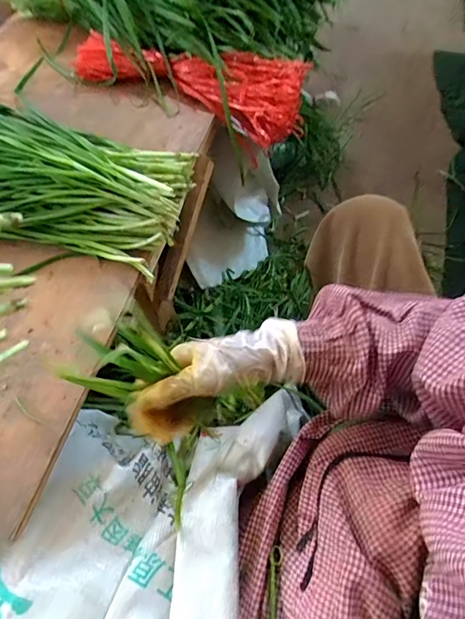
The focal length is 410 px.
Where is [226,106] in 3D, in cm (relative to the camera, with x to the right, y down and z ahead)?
(-0.9, -28.0, 56.0)

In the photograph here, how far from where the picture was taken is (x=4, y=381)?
1.316 feet

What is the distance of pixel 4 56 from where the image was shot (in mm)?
652

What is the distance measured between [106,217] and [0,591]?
0.36 metres

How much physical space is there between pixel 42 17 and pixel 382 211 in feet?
2.10

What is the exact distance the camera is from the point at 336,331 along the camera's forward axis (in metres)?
0.35

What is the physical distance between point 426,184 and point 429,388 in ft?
2.71

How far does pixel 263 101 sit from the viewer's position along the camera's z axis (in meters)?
0.54

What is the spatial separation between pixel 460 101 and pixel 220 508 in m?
1.20

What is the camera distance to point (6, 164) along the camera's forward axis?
447 mm

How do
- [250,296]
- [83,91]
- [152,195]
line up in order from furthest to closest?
[250,296]
[83,91]
[152,195]

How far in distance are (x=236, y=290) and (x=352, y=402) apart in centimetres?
42.5

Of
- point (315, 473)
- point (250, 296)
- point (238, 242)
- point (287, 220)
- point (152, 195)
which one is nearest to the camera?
point (315, 473)

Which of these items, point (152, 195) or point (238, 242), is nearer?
point (152, 195)

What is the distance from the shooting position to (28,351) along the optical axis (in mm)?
415

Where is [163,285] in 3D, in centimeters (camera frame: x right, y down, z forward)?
(-9.7, -3.4, 57.8)

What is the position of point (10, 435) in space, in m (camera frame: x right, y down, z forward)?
(-0.207, 0.117, 0.378)

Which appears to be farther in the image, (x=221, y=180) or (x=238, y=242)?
(x=238, y=242)

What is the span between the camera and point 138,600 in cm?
35.3

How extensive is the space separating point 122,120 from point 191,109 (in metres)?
0.10

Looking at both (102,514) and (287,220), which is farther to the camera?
(287,220)

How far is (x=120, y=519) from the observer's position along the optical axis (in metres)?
0.43

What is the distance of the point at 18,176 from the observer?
446 millimetres
